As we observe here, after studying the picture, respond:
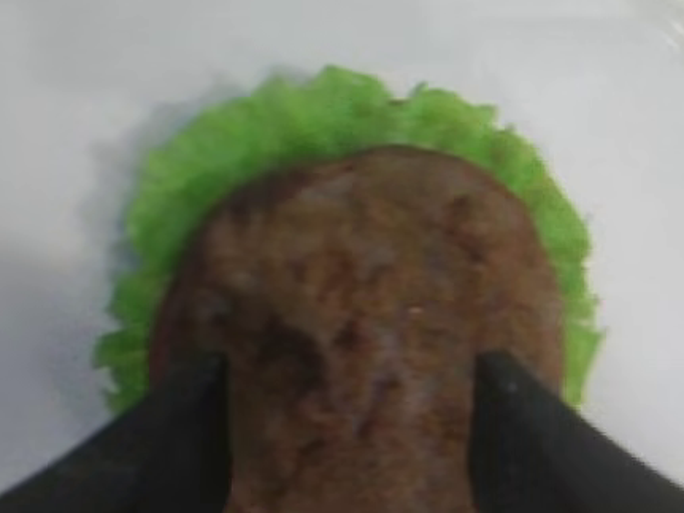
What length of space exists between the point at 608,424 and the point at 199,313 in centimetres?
12.6

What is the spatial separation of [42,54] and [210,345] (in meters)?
0.08

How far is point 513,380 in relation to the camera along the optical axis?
4.17 inches

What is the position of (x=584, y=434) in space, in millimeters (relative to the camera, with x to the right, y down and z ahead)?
(29, 21, 91)

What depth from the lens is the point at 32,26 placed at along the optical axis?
0.18 m

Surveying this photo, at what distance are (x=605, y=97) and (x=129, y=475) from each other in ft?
0.57

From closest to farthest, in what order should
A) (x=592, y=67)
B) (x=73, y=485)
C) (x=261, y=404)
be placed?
(x=73, y=485)
(x=261, y=404)
(x=592, y=67)

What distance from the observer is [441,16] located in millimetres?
200

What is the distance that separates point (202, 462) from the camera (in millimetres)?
102

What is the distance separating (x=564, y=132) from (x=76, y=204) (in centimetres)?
12.7

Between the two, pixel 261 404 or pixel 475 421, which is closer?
pixel 475 421

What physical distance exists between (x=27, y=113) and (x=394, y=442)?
0.11 metres

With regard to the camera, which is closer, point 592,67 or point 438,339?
point 438,339

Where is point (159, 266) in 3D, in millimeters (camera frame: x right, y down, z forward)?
(-40, 2, 170)

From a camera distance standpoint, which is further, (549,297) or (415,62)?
(415,62)

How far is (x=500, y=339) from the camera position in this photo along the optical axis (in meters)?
0.17

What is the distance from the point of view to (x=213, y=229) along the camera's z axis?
16.0 centimetres

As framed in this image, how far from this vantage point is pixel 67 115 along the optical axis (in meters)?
0.18

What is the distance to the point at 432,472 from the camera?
16.1 centimetres

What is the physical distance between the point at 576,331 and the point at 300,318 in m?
0.07

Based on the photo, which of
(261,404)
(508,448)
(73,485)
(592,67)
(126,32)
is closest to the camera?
(73,485)

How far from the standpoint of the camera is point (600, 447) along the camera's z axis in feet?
0.29

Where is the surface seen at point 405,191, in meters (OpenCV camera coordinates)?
(0.013, -0.014, 0.161)
